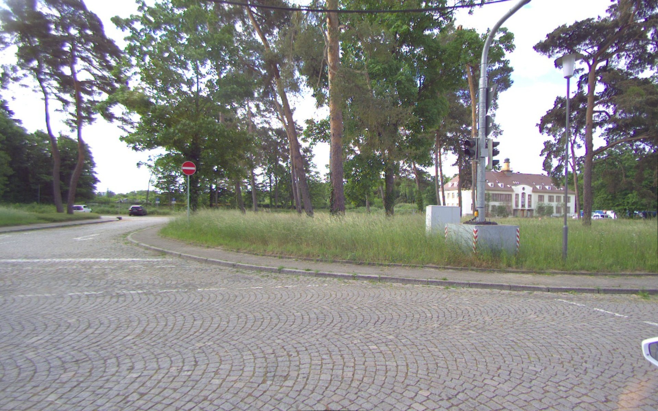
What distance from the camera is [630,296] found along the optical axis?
21.7ft

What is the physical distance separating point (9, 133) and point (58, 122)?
179 ft

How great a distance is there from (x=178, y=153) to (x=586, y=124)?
2465cm

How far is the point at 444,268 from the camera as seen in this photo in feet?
28.4

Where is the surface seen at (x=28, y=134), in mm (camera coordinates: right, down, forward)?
(-65793, -15396, 73348)

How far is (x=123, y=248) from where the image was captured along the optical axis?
11.9 m

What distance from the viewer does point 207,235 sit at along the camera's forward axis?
41.5 feet

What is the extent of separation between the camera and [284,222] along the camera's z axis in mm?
11753

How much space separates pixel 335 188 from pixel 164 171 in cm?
7659

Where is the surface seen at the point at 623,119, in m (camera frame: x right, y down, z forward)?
(17.22, -5.04, 19.90)

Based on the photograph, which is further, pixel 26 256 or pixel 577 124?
pixel 577 124

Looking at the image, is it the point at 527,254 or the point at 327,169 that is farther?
the point at 327,169

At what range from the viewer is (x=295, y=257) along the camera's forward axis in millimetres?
9876

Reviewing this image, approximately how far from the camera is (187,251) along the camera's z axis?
36.1ft

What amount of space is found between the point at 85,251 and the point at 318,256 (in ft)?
24.9

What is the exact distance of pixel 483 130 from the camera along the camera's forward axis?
9811mm

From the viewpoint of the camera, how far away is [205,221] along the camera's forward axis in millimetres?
12693

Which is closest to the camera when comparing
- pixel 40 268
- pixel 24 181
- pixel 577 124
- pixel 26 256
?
pixel 40 268

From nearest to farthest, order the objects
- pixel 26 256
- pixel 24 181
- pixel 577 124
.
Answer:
pixel 26 256 → pixel 577 124 → pixel 24 181

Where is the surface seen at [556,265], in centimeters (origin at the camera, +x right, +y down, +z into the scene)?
(570, 141, 856)

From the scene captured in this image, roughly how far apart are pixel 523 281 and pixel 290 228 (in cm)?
707

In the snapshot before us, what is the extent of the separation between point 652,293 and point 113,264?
1226 centimetres
